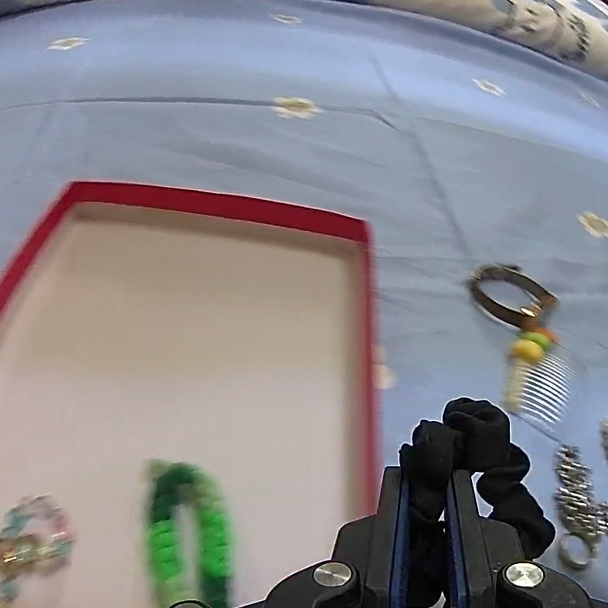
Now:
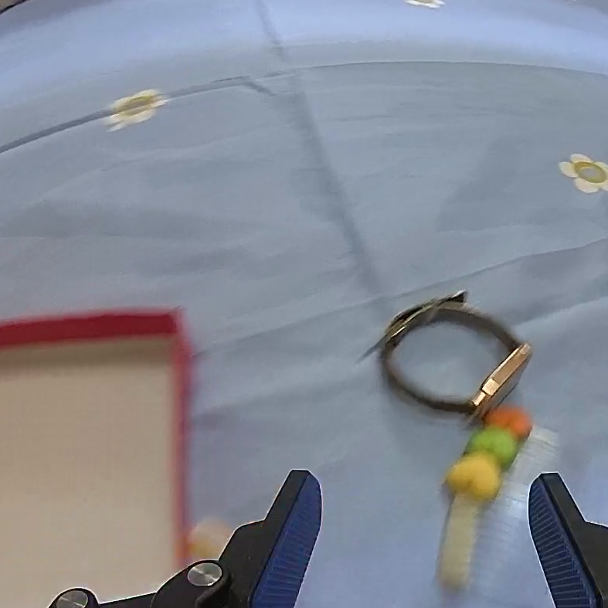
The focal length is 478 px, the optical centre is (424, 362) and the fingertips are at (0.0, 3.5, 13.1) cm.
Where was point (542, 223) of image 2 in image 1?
[564, 245]
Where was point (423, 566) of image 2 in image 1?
[495, 393]
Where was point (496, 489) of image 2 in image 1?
[539, 358]
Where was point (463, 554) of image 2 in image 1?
[519, 391]
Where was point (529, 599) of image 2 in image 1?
[556, 433]
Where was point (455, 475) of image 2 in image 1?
[516, 346]
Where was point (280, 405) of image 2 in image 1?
[409, 295]
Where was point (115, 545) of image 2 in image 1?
[306, 346]
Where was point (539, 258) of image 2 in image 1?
[561, 262]
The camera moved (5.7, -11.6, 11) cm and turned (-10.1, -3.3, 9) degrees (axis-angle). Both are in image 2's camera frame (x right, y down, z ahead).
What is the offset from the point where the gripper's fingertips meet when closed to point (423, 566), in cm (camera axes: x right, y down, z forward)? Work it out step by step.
Same point in image 1: (495, 393)
Lens distortion: large, but it mostly cancels out here
Without the rotation = (495, 393) rotated by (10.1, 3.3, -9) degrees = (521, 295)
Disparity in y = 295 - 566 = -271 px
Pixels from centre = 295 - 362 = -67 px
Depth = (focal length * move down - pixels from centre * move ahead) / disparity = (478 * (-11.6) - (-67) * 11) / (-271) = (-5544.8 - (-737)) / (-271) = -4807.8 / (-271) = 17.7 cm
Right of the camera: about 0.0 cm
Down from the camera: about 8.1 cm
Offset = (right, down, depth) - fingertips = (0.0, 8.1, 17.7) - (0.0, 3.5, 13.1) = (0.0, 4.6, 4.6) cm
If I closed now, would that point be between the fingertips? no
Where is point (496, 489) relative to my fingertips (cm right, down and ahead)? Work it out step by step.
Same point in image 1: (539, 358)
Lens distortion: small
Without the rotation = (539, 358) rotated by (10.1, 3.3, -9) degrees = (562, 251)
Disparity in y = 251 - 489 = -238 px
Pixels from centre = 251 - 362 = -111 px
Depth = (focal length * move down - pixels from centre * move ahead) / disparity = (478 * (-11.6) - (-111) * 11) / (-238) = (-5544.8 - (-1221)) / (-238) = -4323.8 / (-238) = 18.2 cm
Right of the camera: about 2.8 cm
Down from the camera: about 5.0 cm
Offset = (right, down, depth) - fingertips = (2.8, 5.0, 18.2) - (0.0, 3.5, 13.1) = (2.8, 1.5, 5.1) cm
If I closed now, would that point be between the fingertips? no
